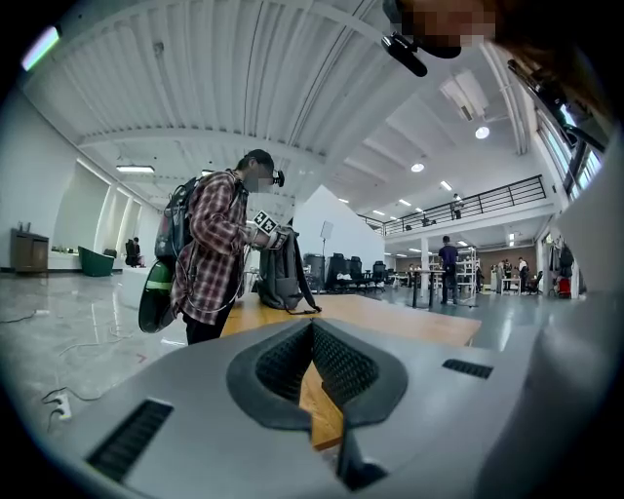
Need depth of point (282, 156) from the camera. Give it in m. The camera is 2.323 m from point (282, 156).
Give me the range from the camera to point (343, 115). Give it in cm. About 162.9 cm from the camera.
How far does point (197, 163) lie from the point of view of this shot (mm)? I'd estimate 2556 mm.
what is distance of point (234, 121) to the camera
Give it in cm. The depth is 168.6 cm.
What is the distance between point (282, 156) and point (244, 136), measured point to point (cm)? I'd say 73.0 cm.
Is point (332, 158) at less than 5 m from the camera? Yes
